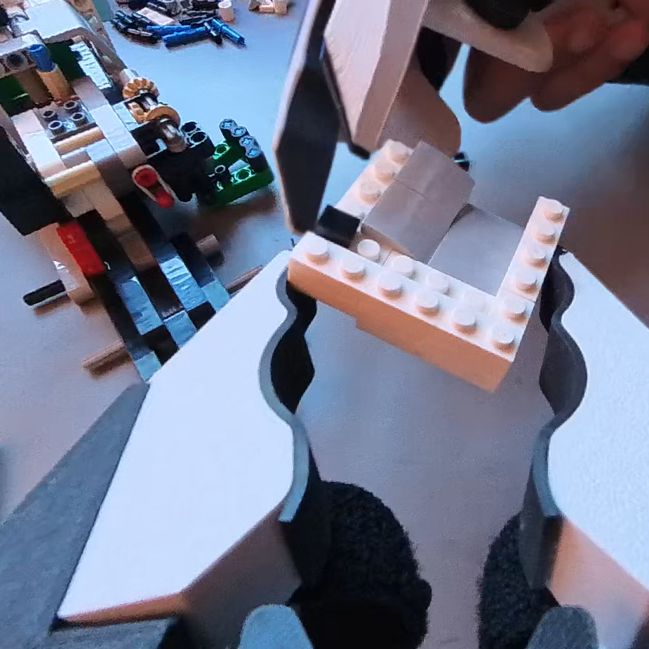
I want to know how far the point at (348, 599) is from the camera.
A: 9.5 centimeters
B: 4.8 centimeters
C: 2.4 centimeters
Answer: A: 9.5 centimeters
From where the camera stands, is the point at (48, 519) or the point at (102, 387) closer?
A: the point at (48, 519)
B: the point at (102, 387)
Answer: A: the point at (48, 519)
I'm trying to figure out if the point at (415, 274) or the point at (309, 179) is closer to the camera. Which?
A: the point at (415, 274)
B: the point at (309, 179)
Answer: A: the point at (415, 274)
Checking: how far is the point at (282, 541) from my camera right now?
A: 3.9 centimeters
B: 7.2 centimeters
Answer: B: 7.2 centimeters
